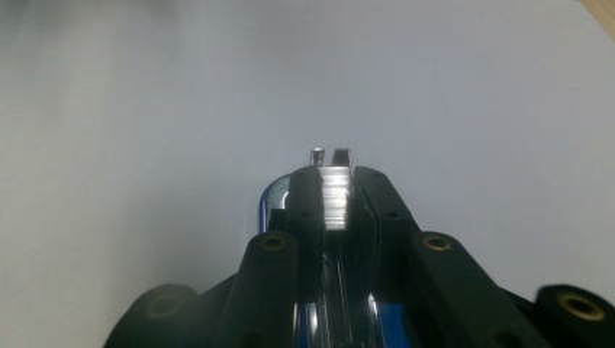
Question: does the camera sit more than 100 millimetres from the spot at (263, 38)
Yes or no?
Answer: Yes.

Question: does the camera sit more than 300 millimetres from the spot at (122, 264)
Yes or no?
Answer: No.

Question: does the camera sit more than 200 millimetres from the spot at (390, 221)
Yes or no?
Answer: No.

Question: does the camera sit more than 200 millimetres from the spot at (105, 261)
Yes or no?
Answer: No.

